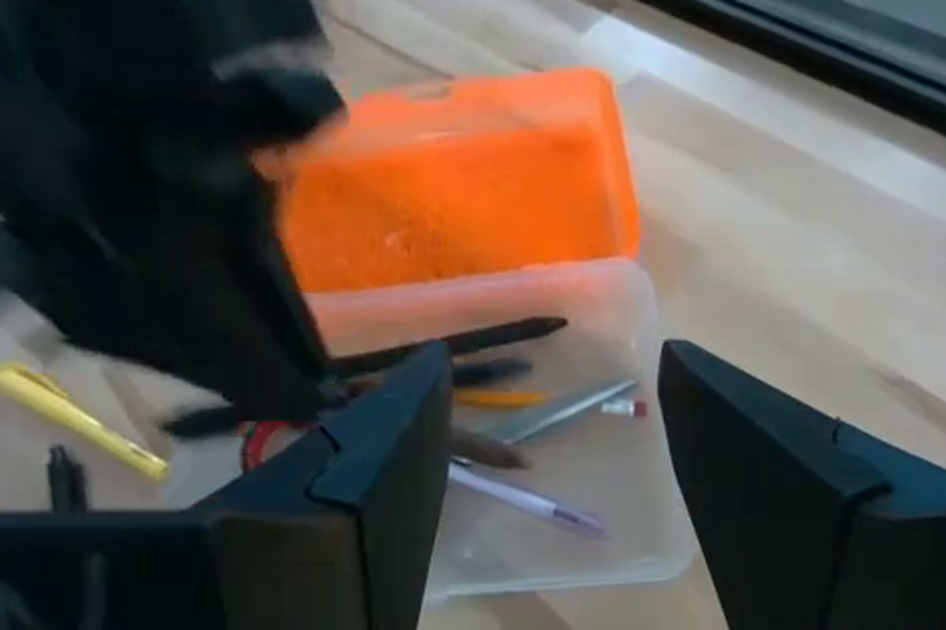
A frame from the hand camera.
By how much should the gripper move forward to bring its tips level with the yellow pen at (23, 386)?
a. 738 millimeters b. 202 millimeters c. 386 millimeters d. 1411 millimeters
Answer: b
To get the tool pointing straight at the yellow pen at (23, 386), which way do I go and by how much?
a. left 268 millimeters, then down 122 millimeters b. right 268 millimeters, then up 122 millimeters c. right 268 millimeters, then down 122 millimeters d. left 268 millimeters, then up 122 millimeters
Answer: a
